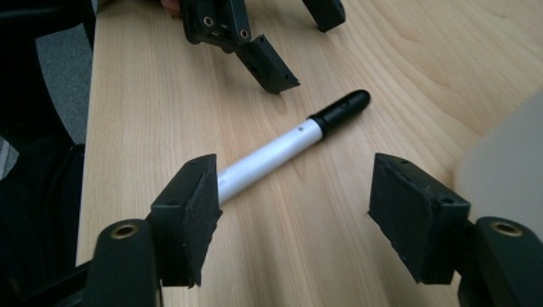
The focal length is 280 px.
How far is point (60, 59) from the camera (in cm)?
104.1
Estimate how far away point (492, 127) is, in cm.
19.1
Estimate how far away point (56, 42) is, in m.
1.081
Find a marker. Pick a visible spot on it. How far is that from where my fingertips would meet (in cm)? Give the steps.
Where the fingertips would meet: at (293, 169), depth ≈ 11.2 cm
Marker: at (282, 150), depth ≈ 16.0 cm
Ahead = object depth − fingertip depth = 16.0 − 11.2 = 4.8 cm
Right of the fingertips ≈ -0.2 cm
Down from the fingertips ≈ -0.8 cm
Distance = √(ahead² + right² + down²) = √(4.8² + (-0.2)² + (-0.8)²) = 4.9 cm
